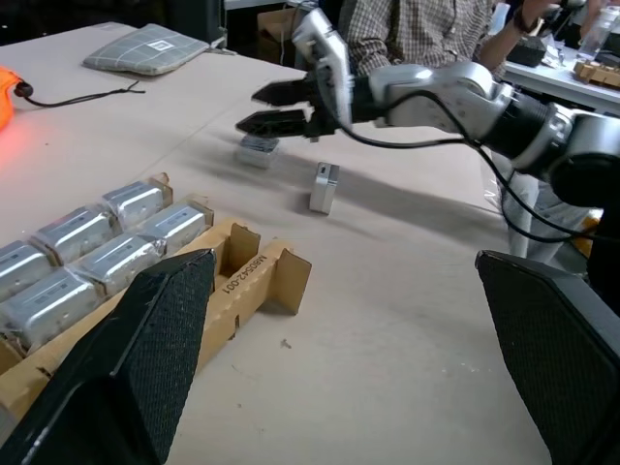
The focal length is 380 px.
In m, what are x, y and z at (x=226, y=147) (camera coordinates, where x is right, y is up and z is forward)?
(-0.103, 0.105, 0.458)

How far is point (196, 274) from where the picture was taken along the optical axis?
0.089m

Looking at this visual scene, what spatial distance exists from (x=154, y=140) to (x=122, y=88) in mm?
166

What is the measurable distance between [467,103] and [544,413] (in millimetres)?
324

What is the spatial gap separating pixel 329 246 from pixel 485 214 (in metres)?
0.201

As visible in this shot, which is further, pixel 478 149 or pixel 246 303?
pixel 478 149

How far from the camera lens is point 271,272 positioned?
27.2cm

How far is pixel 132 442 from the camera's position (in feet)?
0.210

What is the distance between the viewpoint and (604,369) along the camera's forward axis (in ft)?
0.198

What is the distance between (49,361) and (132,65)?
51.0cm

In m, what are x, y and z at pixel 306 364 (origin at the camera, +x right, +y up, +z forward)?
(-0.004, -0.085, 0.254)

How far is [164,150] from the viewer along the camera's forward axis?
43.0 cm

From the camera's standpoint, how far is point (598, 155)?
321 millimetres

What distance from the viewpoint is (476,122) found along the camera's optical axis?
0.353 m

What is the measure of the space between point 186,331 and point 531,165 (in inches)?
14.67

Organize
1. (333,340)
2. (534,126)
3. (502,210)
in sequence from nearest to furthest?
(333,340) < (534,126) < (502,210)

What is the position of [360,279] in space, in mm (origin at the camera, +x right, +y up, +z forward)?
(41, -37, 324)

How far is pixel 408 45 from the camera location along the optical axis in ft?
3.256

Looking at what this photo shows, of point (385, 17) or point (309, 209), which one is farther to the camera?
point (385, 17)

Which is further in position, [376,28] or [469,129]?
[376,28]

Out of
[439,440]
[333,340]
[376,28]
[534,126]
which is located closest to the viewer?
[439,440]

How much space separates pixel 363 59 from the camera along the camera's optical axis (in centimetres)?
98.5

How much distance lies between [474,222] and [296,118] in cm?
22.1
